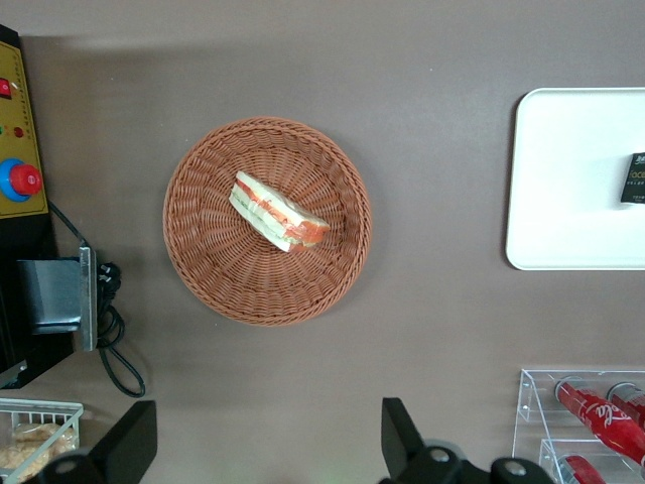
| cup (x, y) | Can't see any cup |
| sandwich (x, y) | (279, 212) |
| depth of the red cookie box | Not in the image |
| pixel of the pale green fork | Not in the image |
